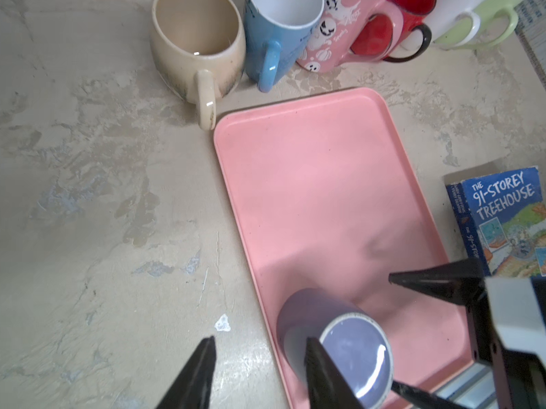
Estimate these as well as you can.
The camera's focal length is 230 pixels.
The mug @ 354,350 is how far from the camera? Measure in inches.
Estimated at 7.9 in.
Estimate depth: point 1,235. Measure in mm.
Looks like 215 mm.
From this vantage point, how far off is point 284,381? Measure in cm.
I'd say 25.2 cm.
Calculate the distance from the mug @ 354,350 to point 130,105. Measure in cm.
About 34.0 cm, straight-line.
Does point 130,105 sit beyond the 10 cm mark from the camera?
Yes
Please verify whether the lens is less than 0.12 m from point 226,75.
No
